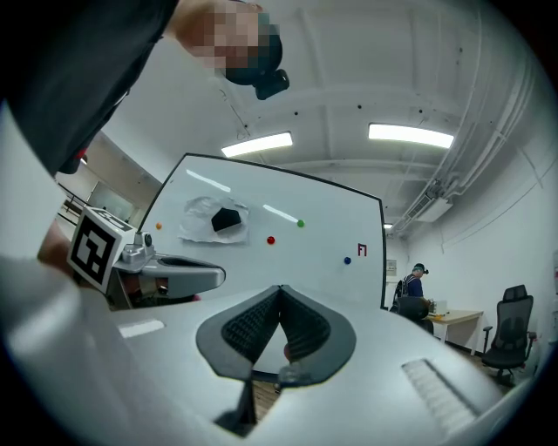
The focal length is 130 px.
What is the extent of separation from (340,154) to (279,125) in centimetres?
140.7

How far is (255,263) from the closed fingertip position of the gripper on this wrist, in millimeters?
390

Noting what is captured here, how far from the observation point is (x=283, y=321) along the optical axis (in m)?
0.094

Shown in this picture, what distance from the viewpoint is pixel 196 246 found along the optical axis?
47.0 cm

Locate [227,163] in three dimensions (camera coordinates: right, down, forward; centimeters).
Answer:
(-28.5, -31.0, 65.0)

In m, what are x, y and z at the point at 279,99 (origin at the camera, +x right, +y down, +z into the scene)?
(-0.025, -2.064, 1.778)

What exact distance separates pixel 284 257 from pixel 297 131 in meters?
2.655

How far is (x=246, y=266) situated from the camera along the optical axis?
46.5 centimetres

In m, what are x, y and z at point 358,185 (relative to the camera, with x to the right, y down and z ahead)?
(1.932, -0.865, 2.943)

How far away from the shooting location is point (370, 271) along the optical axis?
1.642ft

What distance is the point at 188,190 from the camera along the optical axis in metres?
0.563

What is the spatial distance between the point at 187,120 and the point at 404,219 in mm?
6212

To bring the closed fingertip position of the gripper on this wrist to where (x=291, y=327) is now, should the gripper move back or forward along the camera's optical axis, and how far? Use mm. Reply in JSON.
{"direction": "back", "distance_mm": 23}

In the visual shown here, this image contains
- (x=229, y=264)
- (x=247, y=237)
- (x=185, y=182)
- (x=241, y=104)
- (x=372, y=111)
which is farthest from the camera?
(x=241, y=104)

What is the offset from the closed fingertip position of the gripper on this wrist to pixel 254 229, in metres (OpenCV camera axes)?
(-0.101, -0.018, 0.417)

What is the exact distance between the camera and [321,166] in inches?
111.00

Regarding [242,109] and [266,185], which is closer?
[266,185]

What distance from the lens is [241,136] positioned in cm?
212.2

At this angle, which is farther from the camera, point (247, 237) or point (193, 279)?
point (247, 237)

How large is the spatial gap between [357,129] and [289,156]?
155.7 centimetres

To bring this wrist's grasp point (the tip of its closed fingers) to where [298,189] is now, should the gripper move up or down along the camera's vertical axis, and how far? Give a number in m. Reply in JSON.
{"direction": "up", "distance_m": 0.205}

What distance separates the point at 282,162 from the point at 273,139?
1.476 m

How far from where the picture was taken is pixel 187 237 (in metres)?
0.463

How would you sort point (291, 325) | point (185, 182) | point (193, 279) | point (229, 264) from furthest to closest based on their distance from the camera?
1. point (185, 182)
2. point (229, 264)
3. point (193, 279)
4. point (291, 325)

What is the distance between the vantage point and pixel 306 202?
599mm

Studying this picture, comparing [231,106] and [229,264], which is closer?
[229,264]

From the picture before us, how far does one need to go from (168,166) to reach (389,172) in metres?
5.042
